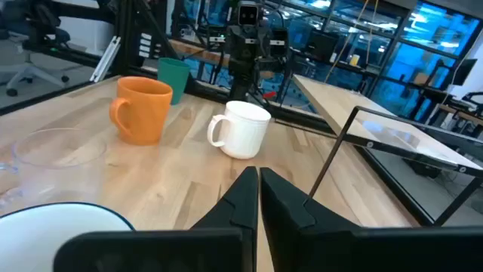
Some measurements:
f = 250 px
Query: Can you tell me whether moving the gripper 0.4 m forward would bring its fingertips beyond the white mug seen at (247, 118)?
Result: yes
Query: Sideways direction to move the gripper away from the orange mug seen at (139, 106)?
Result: right
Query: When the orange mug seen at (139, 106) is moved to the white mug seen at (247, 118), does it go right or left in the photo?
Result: right
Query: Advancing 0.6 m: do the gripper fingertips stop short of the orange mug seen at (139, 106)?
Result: no
